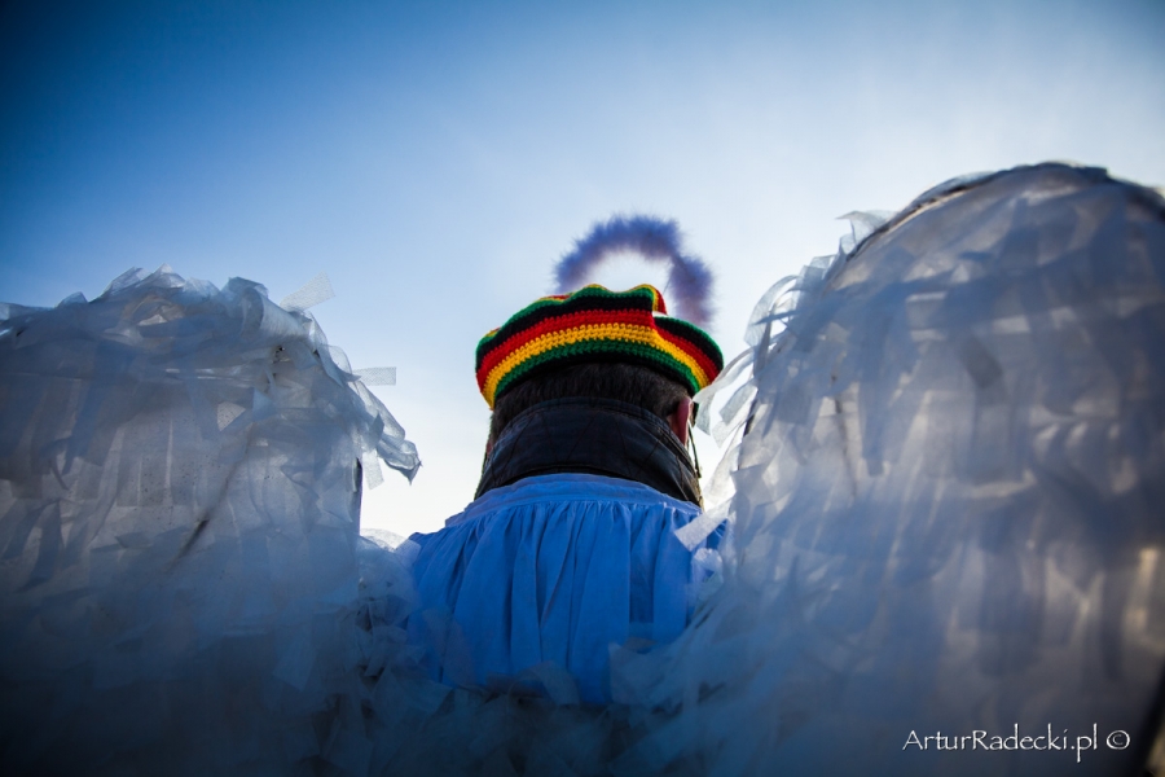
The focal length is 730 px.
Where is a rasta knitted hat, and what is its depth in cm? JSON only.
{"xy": [596, 338], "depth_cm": 67.5}
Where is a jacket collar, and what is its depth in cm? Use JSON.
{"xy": [592, 447], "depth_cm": 59.8}
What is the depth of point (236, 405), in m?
0.41
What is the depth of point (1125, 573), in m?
0.28
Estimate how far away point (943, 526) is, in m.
0.30
